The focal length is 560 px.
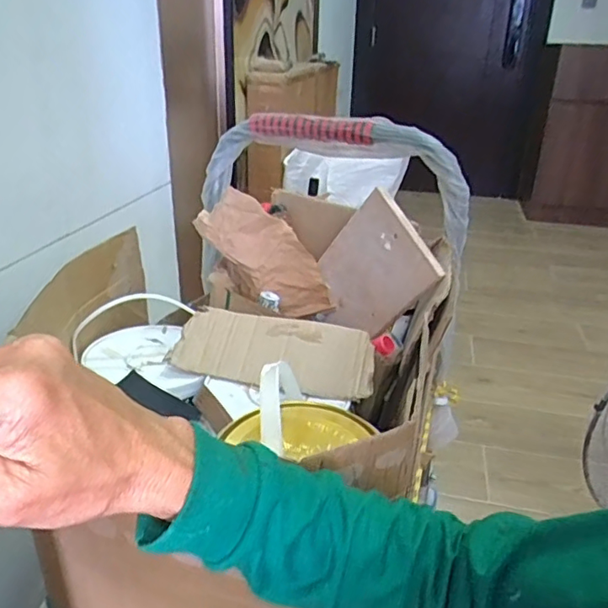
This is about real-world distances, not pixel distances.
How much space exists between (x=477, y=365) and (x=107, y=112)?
1.36 meters

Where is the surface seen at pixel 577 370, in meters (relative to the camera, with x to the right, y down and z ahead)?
(0.915, 0.221, 1.864)

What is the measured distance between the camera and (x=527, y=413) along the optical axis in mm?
1601

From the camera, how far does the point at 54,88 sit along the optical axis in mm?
841

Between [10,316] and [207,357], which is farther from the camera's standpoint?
[10,316]

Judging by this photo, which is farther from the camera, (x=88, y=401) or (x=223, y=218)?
(x=223, y=218)

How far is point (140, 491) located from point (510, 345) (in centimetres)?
195.2

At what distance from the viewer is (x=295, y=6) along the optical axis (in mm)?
1567

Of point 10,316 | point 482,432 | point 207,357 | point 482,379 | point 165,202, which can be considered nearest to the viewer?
point 207,357

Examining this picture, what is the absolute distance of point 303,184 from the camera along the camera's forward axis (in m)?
1.58

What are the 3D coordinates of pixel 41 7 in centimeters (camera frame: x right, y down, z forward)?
(-35.9, -40.6, 76.2)

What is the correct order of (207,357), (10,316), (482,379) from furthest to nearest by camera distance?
1. (482,379)
2. (10,316)
3. (207,357)

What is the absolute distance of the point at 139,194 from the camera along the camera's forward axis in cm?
107.3

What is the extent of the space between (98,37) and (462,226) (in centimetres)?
63.8

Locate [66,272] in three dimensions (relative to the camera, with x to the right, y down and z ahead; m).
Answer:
(-0.280, -0.037, 0.655)

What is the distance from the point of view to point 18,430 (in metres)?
0.22

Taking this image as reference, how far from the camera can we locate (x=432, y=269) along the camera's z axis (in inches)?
26.64

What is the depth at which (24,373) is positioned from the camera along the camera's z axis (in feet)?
0.73

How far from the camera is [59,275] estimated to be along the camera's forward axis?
25.21 inches

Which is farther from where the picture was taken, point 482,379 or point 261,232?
point 482,379

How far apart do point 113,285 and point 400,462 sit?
0.50 meters

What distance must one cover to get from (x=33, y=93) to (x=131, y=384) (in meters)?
0.47

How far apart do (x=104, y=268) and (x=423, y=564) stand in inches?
22.16
